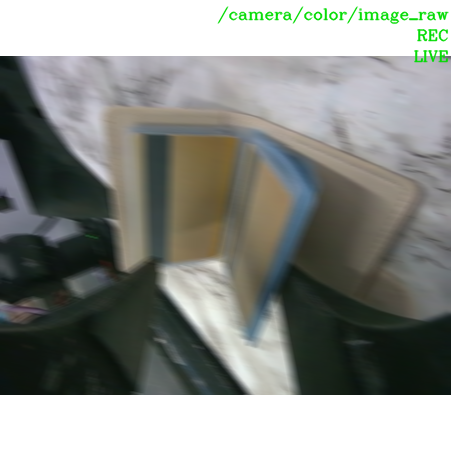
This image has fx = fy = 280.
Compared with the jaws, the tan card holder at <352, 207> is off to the right.
